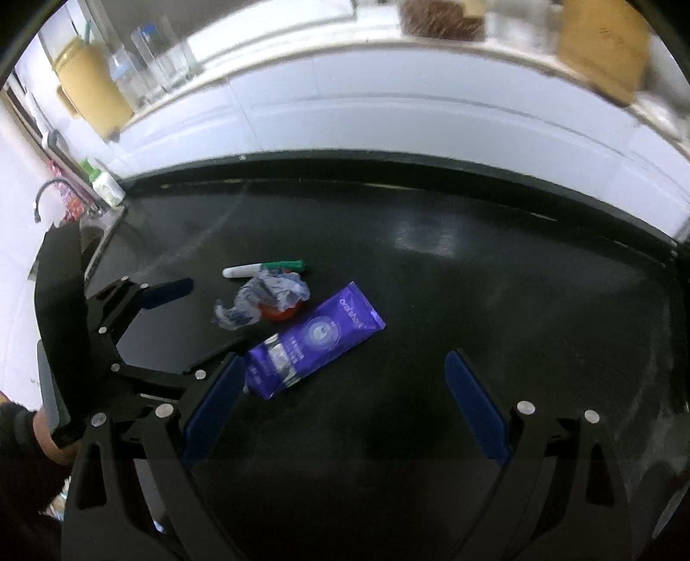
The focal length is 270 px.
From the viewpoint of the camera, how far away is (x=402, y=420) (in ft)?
0.620

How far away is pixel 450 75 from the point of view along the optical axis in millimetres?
165

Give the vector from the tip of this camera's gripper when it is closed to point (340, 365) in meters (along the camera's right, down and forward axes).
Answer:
(-0.007, 0.034, 0.090)

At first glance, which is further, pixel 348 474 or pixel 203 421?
pixel 348 474

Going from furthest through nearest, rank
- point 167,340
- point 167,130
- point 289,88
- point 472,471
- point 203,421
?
point 167,130
point 167,340
point 289,88
point 472,471
point 203,421

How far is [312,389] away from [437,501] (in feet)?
0.484

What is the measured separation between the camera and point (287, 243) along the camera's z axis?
0.290 meters

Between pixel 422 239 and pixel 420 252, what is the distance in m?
0.016

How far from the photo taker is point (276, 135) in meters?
0.294

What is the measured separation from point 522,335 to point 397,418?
132mm

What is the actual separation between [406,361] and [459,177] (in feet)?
0.652

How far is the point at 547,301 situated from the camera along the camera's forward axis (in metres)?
0.203

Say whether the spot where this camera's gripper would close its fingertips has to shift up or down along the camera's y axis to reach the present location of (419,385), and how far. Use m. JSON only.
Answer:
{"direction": "down", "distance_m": 0.047}

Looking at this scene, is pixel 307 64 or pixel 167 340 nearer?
pixel 307 64

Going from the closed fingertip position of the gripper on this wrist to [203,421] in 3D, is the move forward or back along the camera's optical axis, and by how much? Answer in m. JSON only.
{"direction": "back", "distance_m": 0.058}

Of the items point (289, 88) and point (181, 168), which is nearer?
point (289, 88)

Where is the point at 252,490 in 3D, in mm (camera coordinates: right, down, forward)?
(-87, 191, 176)

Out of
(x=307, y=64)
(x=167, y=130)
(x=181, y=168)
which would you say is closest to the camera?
(x=307, y=64)

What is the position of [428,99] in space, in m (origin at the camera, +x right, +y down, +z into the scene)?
(0.076, -0.172, 0.196)

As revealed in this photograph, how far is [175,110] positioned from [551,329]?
0.543 meters

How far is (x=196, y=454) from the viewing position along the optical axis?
0.061 meters

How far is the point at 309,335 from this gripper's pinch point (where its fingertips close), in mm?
101

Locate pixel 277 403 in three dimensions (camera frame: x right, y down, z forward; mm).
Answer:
(-62, 108, 213)

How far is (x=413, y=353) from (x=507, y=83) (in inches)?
10.01

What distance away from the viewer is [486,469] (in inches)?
6.02

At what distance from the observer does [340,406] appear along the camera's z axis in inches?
7.98

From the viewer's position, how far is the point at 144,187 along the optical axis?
46.6 cm
